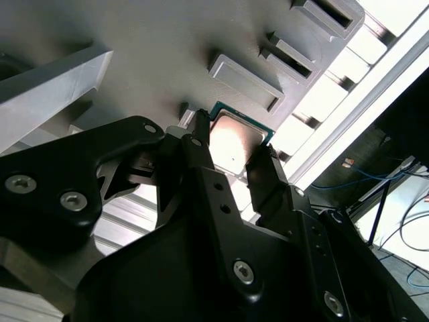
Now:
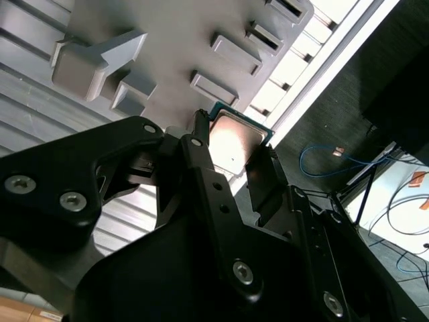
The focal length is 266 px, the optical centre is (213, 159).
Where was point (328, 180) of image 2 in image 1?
[336, 193]
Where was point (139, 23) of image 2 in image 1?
[100, 35]
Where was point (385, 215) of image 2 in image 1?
[397, 231]
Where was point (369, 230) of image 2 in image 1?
[380, 246]
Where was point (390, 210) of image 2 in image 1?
[403, 227]
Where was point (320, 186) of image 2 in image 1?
[328, 199]
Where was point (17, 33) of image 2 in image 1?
out of view
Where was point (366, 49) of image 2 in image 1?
hidden
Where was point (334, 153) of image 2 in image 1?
[343, 164]
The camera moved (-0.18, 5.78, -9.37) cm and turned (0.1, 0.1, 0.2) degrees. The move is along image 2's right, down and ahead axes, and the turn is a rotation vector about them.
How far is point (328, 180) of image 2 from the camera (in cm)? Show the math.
In image 1: (336, 193)
Lens distortion: small
Corrected for the turn = (336, 193) rotated by (-0.1, -0.1, -0.2) degrees = (336, 193)
Shift in y = 193 - 180 = 13 px
Pixels from centre = 193 - 159 = 34 px
Depth = (focal length * move down - pixels from centre * move ahead) / shift = (266 * 5.78 - 34 * (-9.37)) / 13 = (1537.48 - (-318.58)) / 13 = 1856.06 / 13 = 142.8 cm
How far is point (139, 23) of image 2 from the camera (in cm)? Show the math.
In image 1: (100, 35)
Lens distortion: small
Corrected for the turn = (100, 35) rotated by (-0.1, -0.1, -0.2) degrees = (99, 36)
Shift in x = 99 - 139 = -40 px
Pixels from centre = 99 - 213 = -114 px
Depth = (focal length * move right - pixels from centre * move ahead) / shift = (266 * (-0.18) - (-114) * (-9.37)) / (-40) = (-47.88 - 1068.18) / (-40) = -1116.06 / (-40) = 27.9 cm
